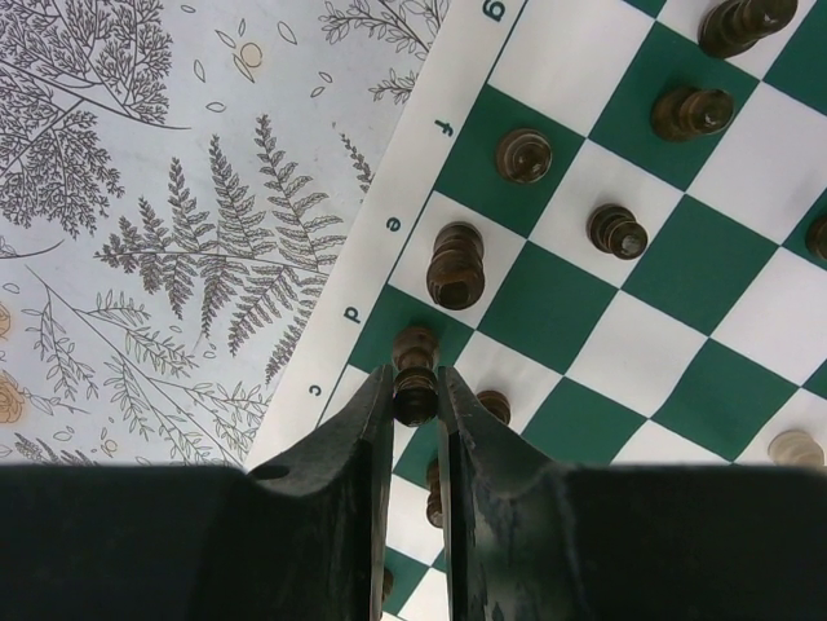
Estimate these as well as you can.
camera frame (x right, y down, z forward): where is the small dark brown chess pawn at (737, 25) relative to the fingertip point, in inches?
[3.4, -3.8, -0.6]

